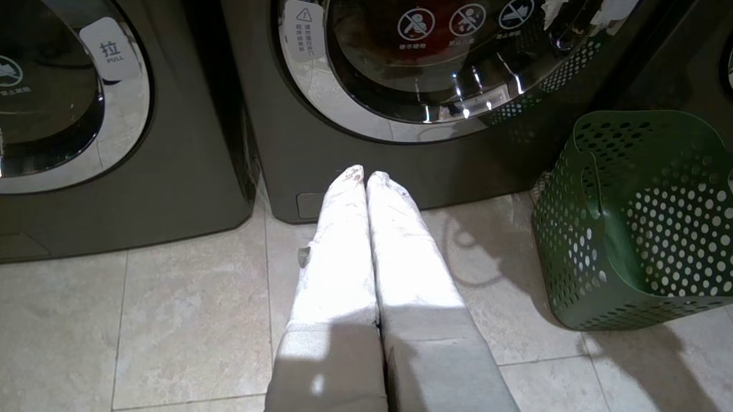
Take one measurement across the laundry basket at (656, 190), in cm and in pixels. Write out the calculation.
Real size ≈ 40.1 cm
Edges: (655, 110), (658, 323)
Size in the image = sqrt((658 - 655)^2 + (323 - 110)^2) = 213 px
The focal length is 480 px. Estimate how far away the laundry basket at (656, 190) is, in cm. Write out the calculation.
Depth = focal length * real size / size in the image = 480 * 40.1 / 213 = 90.4 cm
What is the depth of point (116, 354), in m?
1.022
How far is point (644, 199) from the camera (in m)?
1.029
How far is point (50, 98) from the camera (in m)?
0.716
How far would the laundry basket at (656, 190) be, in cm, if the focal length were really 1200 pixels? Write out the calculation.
Depth = focal length * real size / size in the image = 1200 * 40.1 / 213 = 225.9 cm
